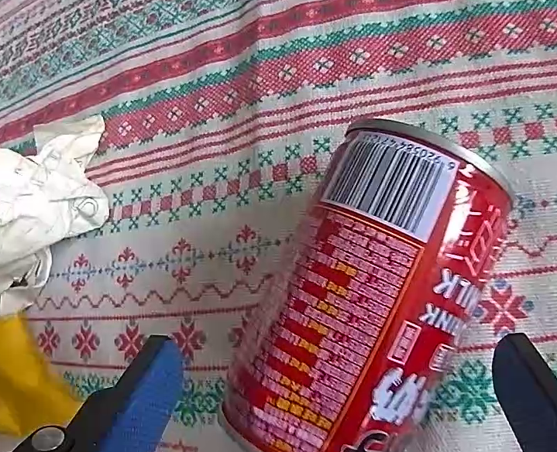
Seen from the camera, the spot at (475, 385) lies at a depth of 12.6 cm.
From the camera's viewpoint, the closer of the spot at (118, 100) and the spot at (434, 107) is the spot at (434, 107).
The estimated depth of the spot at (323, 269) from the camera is 11.2 cm.
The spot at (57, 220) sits 18.0 cm from the camera.
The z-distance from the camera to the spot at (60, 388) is 17.8 cm.
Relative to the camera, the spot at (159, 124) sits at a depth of 20.8 cm.
